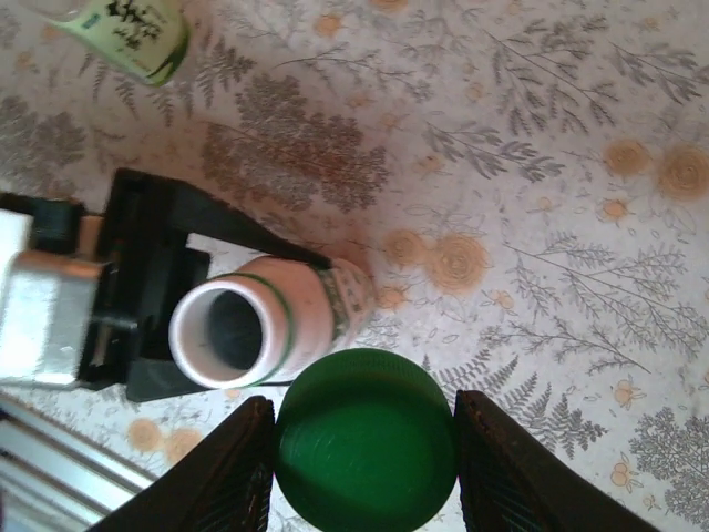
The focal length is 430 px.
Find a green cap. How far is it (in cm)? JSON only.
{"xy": [366, 454], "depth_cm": 8.7}
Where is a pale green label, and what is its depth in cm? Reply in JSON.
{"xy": [141, 36], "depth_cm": 27.8}
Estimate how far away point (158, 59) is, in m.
0.303
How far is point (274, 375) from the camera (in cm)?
14.8
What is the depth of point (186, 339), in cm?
14.5
